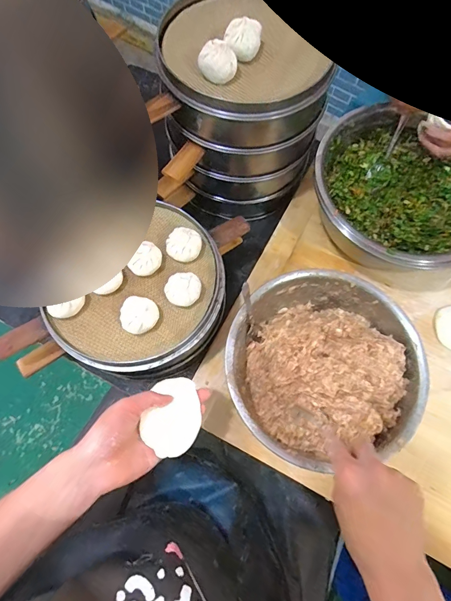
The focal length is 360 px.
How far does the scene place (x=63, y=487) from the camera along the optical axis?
32.8 centimetres

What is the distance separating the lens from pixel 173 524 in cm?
37.0

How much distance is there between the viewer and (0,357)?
1.569 ft

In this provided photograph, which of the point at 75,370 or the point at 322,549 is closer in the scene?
the point at 322,549

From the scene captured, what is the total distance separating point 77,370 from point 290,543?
1010 millimetres

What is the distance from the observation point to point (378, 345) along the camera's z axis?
18.56 inches

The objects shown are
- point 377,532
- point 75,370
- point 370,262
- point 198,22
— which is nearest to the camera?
point 377,532

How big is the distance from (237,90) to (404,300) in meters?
0.420

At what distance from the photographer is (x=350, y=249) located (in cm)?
63.7

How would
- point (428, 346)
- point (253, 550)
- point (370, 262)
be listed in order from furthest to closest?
point (370, 262)
point (428, 346)
point (253, 550)

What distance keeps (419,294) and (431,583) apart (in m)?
0.428

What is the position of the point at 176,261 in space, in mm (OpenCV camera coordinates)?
(-71, -57, 516)

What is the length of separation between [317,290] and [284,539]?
0.357 m

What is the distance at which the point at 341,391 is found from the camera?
1.549ft

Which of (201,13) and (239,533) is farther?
(201,13)

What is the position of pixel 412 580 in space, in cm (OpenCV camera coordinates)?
(15.1, 22.7, 28.7)

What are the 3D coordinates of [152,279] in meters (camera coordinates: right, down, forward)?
(-0.103, -0.029, 0.504)

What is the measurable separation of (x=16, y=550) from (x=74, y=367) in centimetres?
103.3

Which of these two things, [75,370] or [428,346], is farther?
[75,370]

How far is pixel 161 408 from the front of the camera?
40.3 cm

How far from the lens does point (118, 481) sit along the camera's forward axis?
35.2 cm

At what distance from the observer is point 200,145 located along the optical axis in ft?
1.698

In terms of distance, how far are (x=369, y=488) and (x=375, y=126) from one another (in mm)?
587
